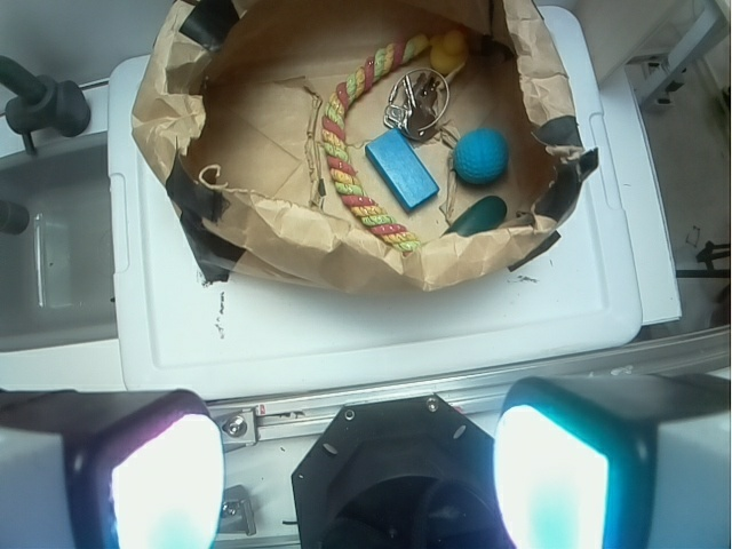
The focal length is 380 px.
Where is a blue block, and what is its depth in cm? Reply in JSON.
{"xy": [402, 169], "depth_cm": 29.4}
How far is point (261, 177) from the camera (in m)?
0.310
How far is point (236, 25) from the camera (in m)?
0.251
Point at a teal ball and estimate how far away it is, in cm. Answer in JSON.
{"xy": [479, 156], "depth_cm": 27.5}
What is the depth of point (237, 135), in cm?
31.4
